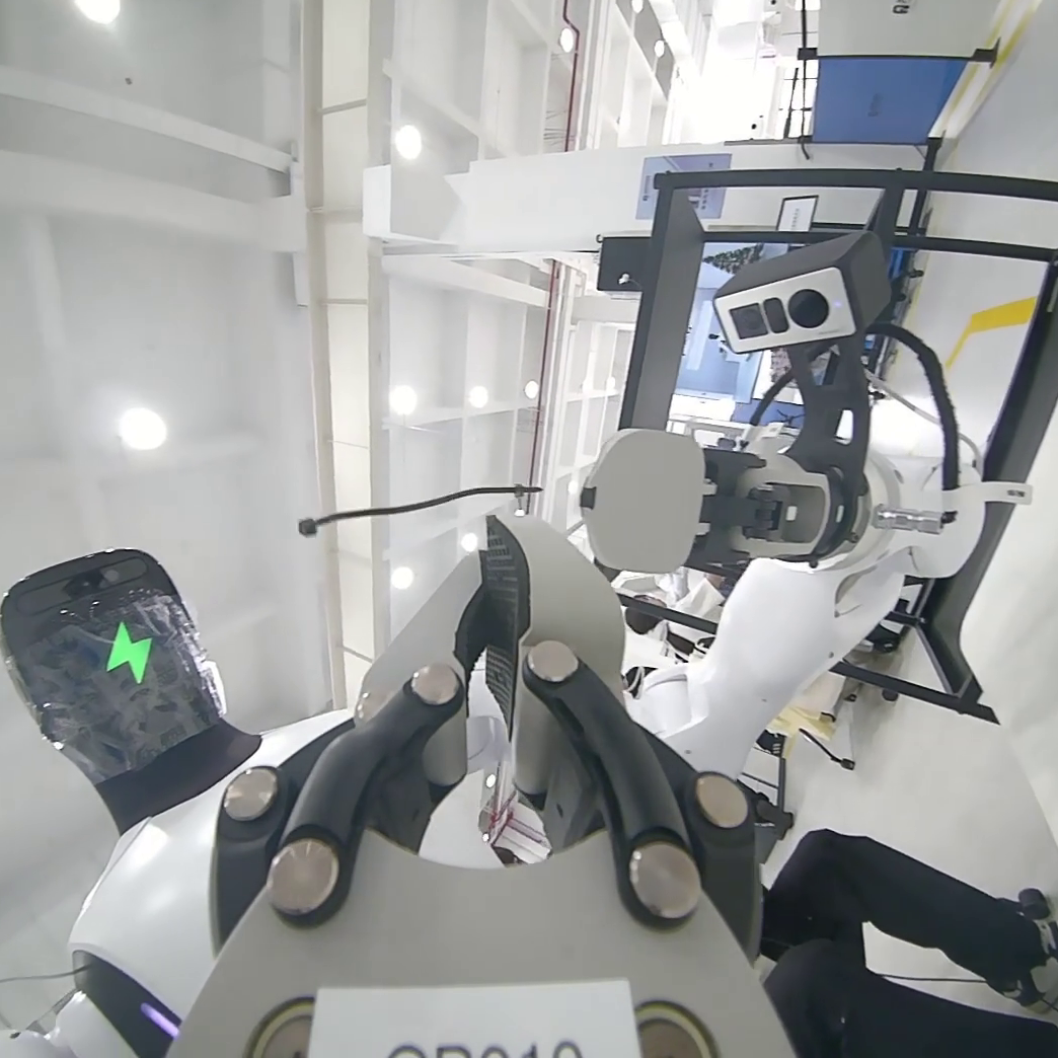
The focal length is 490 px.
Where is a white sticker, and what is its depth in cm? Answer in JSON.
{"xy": [524, 1018], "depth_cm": 4.5}
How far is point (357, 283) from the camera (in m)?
3.119
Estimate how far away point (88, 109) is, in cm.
219.1
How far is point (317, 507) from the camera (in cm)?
378.2
